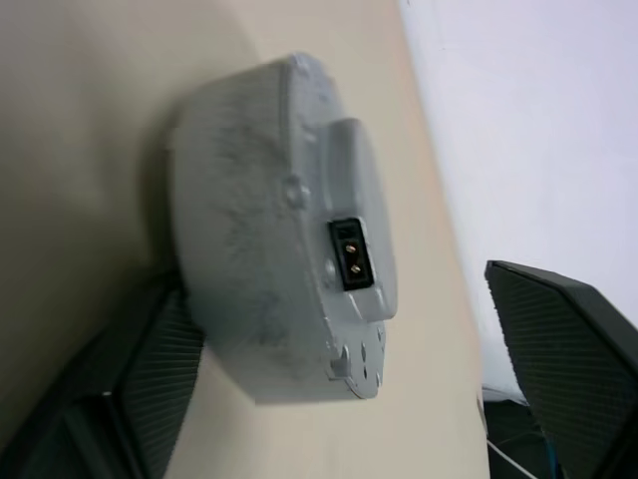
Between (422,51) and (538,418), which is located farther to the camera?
(422,51)

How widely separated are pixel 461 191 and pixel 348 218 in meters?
0.521

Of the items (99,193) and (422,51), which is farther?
(422,51)

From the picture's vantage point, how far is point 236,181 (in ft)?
0.243

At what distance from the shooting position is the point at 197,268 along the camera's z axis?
0.256 feet

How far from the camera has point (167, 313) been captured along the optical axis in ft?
0.236

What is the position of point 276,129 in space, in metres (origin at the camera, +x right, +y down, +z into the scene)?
(-0.008, -0.022, 0.076)

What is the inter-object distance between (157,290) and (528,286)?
76mm

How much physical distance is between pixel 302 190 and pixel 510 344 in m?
0.062

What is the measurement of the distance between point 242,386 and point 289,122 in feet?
0.204

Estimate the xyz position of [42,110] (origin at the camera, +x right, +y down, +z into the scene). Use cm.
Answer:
(-5.0, -2.4, 6.9)

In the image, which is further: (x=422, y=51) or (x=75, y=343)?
(x=422, y=51)

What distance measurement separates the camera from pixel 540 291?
78mm

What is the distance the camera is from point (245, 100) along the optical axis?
80mm

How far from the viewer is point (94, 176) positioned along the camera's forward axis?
0.077 meters

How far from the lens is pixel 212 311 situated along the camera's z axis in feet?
0.267

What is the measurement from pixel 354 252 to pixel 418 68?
18.09 inches

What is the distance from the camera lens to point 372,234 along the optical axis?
90mm

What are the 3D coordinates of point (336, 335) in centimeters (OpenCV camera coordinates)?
(0.4, 1.9, 8.1)

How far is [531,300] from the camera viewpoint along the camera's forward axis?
0.082 m

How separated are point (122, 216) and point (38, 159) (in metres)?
0.018
